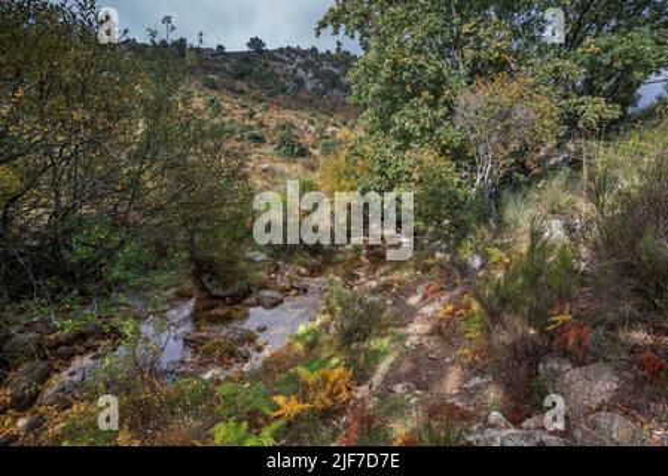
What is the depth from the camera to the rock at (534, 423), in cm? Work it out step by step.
Edge pixels: (521, 423), (543, 422)
Physical size parallel to the image plane ≈ 16.5 cm
Apparent size = √((543 - 521)² + (423 - 422)²) = 22 px
Focal length ≈ 370 px
Depth = focal length · physical size / apparent size = 370 · 16.5 / 22 = 277.5 cm
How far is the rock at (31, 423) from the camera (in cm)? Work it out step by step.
Edge pixels: (15, 427), (43, 420)
Physical size parallel to the image plane ≈ 34.0 cm
Apparent size = √((43 - 15)² + (427 - 420)²) = 29 px
Depth = focal length · physical size / apparent size = 370 · 34.0 / 29 = 433.8 cm
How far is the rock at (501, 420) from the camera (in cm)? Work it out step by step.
Edge pixels: (487, 418), (512, 426)
Physical size parallel to the image plane ≈ 21.1 cm
Apparent size = √((512 - 487)² + (426 - 418)²) = 26 px
Depth = focal length · physical size / apparent size = 370 · 21.1 / 26 = 300.3 cm
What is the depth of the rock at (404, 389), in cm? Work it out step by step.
Edge pixels: (391, 388), (415, 388)
Physical size parallel to the image plane ≈ 24.9 cm
Apparent size = 415 - 391 = 24 px
Depth = focal length · physical size / apparent size = 370 · 24.9 / 24 = 383.9 cm
